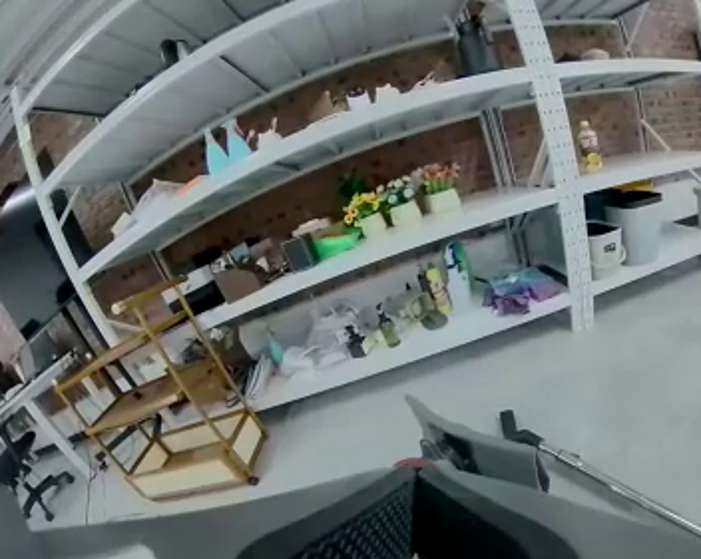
the camera and the surface at <269, 386> more than 20 in apart?
yes

the camera and the surface at <299, 365> more than 99 in apart?
no

the camera and the surface at <606, 253> more than 30 in apart?
yes

the camera and the surface at <512, 98> more than 100 in apart?
no

the camera and the surface at <391, 110> more than 50 in apart?
no

the camera and the surface at <220, 382> more than 30 in apart?
yes

What distance separates the surface at <488, 315> from the surface at <220, 382>?
47.6 in

